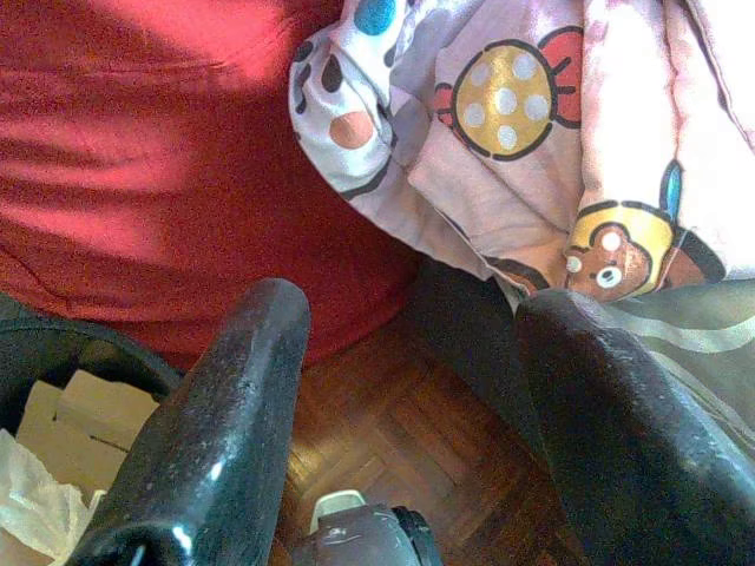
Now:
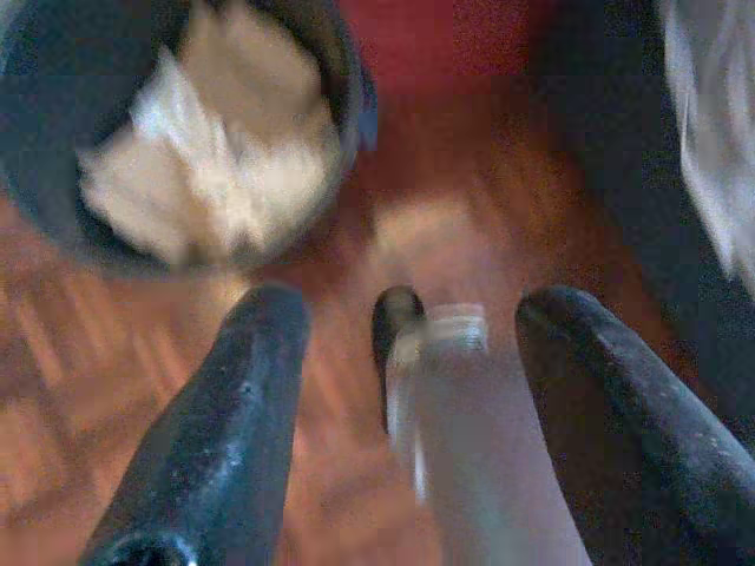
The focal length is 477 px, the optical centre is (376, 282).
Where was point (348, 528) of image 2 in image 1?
out of view
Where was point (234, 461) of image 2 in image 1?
on the gripper
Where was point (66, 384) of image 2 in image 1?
out of view
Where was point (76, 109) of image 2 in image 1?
out of view
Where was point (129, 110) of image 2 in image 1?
out of view
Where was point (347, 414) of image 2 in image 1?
out of view
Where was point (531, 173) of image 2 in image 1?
[438, 417]
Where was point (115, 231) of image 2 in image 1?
out of view
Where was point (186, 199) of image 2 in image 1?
out of view
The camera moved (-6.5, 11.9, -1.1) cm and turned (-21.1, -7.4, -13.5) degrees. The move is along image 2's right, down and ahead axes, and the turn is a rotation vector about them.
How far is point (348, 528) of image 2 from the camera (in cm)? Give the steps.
Match in image 1: out of view, so can't triangulate
Depth: about 60.7 cm
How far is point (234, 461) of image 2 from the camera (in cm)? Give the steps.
Match in image 1: it moves with the camera, so can't triangulate
Depth: about 5.7 cm
